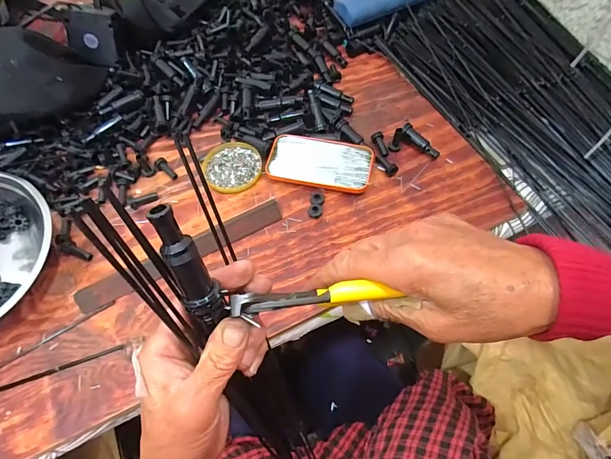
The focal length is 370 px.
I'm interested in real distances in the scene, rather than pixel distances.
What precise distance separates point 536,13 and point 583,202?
0.31 m

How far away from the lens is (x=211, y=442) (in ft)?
0.76

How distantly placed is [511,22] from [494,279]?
1.861 ft

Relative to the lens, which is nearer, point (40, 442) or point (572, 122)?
point (40, 442)

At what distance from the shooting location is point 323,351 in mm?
598

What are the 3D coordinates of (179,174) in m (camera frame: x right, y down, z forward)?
(-0.186, -0.081, 0.551)

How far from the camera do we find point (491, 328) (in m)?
0.21

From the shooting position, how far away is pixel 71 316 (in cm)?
44.6

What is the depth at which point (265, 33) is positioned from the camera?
2.099ft

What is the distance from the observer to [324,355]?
23.48 inches

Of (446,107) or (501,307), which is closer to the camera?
(501,307)

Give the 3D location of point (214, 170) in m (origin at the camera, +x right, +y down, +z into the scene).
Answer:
(-0.132, -0.085, 0.542)

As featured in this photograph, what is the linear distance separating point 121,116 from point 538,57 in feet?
2.10

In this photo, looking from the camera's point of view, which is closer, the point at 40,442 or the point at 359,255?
the point at 359,255

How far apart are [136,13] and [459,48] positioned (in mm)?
529

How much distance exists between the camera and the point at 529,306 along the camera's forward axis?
19.9cm

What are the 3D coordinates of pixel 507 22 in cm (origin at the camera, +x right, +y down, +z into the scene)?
(32.0, -32.8, 59.1)

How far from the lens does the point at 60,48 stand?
55.4 centimetres

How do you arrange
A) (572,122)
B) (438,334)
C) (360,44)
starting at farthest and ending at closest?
(360,44) > (572,122) > (438,334)

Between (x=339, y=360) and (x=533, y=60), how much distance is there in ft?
1.79

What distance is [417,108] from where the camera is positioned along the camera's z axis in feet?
1.96

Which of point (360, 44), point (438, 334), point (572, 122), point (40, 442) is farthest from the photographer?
point (360, 44)

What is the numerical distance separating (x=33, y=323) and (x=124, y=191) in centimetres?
19.8
